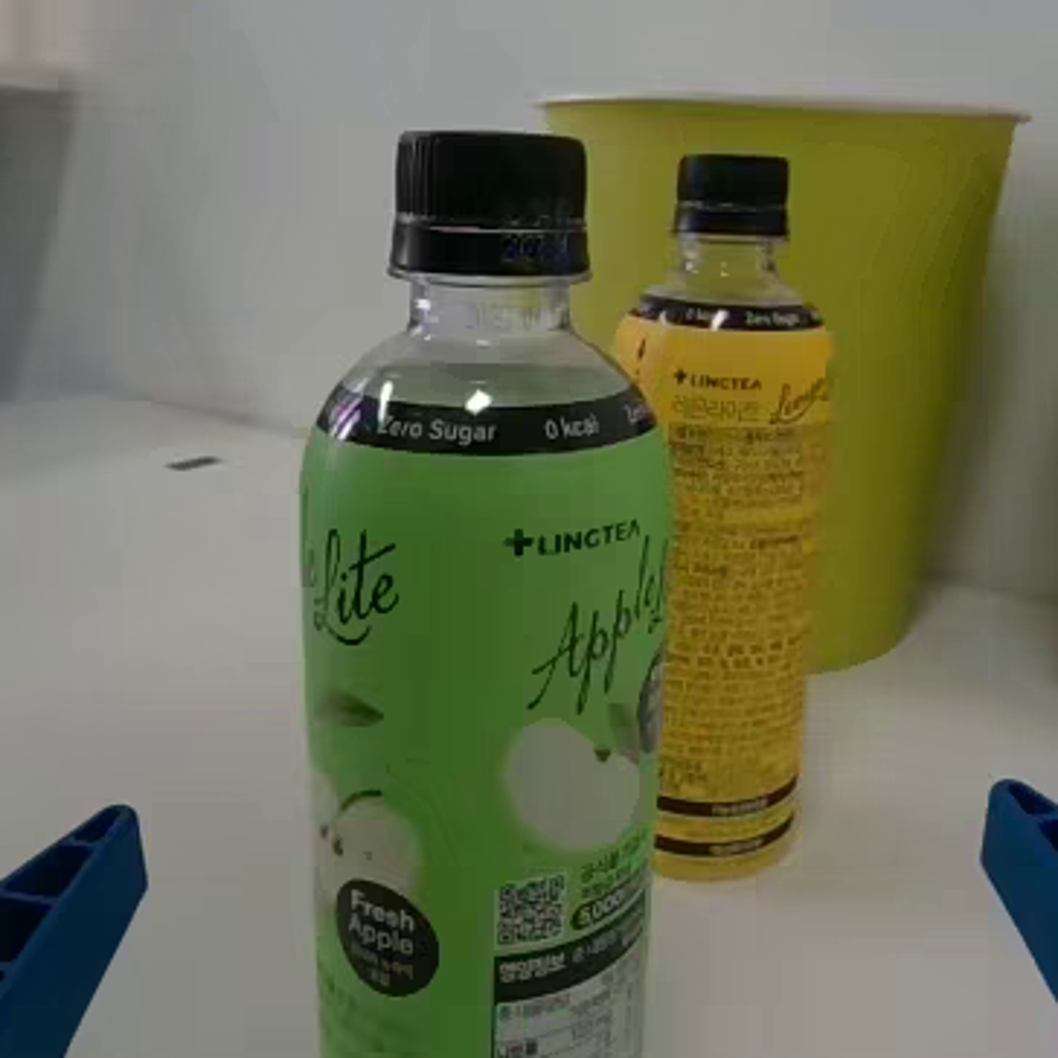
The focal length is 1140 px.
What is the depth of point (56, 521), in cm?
65.4
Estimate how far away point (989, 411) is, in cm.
57.3
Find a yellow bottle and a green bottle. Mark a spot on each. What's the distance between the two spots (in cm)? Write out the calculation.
Yellow bottle: pixel (728, 568), depth ≈ 31.0 cm
Green bottle: pixel (483, 728), depth ≈ 17.6 cm
Difference in the image plane ≈ 5.9 cm
Depth difference = 31.0 - 17.6 = 13.4 cm
Total distance = sqrt(difference in the image plane^2 + depth difference^2) = sqrt(5.9^2 + 13.4^2) = 14.6 cm
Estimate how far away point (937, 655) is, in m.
0.509
